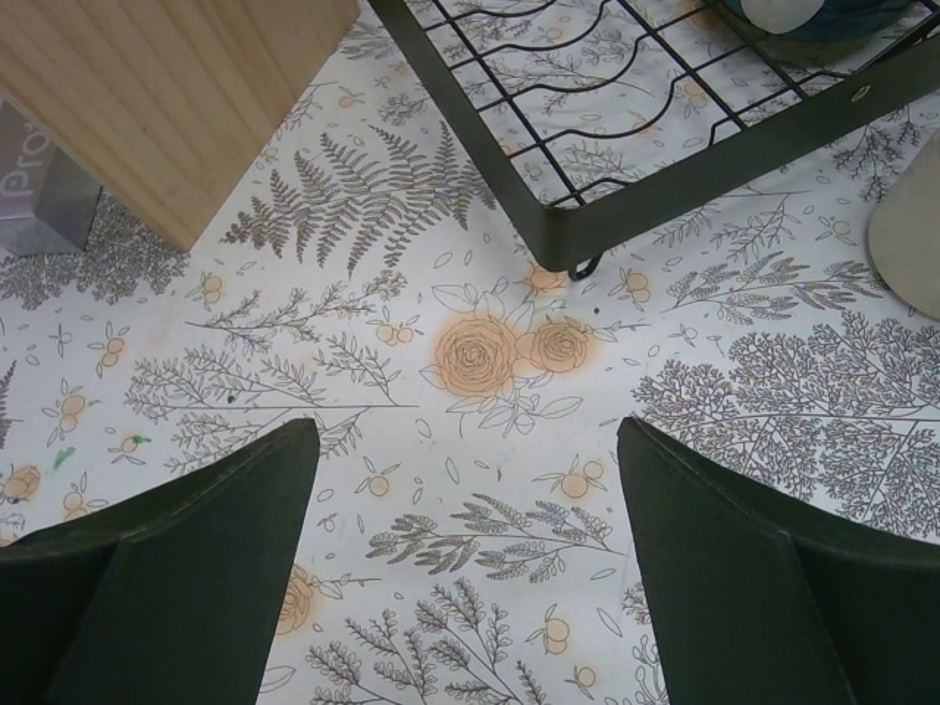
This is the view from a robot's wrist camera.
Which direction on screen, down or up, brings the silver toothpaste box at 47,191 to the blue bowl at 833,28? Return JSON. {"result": "up"}
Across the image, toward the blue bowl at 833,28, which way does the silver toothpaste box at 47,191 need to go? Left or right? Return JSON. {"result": "right"}
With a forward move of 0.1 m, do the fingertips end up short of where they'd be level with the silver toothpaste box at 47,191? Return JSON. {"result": true}
